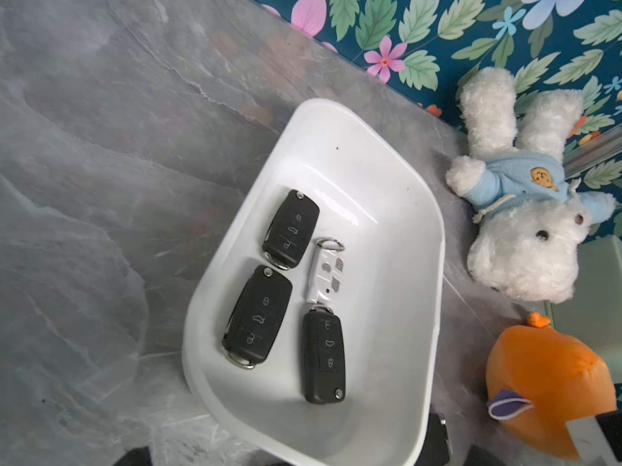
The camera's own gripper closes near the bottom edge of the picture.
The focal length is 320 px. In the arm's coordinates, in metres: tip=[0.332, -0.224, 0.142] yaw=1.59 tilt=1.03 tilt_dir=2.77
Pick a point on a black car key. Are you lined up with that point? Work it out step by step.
Black car key: pixel (289, 233)
Spot straight below the gripper: (197, 455)
Gap right in the picture ≈ 0.043 m
Gap up in the picture ≈ 0.147 m
Picture right, in the arm's axes = (cos(yaw), sin(yaw)) = (cos(1.59), sin(1.59)) = (-0.019, 1.000)
Picture up, in the arm's axes = (-sin(yaw), cos(yaw)) = (-1.000, -0.019)
Move = gap right · picture right + gap up · picture up = 0.043 · (-0.019, 1.000) + 0.147 · (-1.000, -0.019) = (-0.148, 0.040) m
Target = tip + move = (0.332, -0.224) + (-0.148, 0.040) = (0.184, -0.184) m
Length of the move = √((-0.148)² + 0.040²) = 0.153 m
Lined up (within 0.02 m)? 0.153 ≥ 0.02, so no
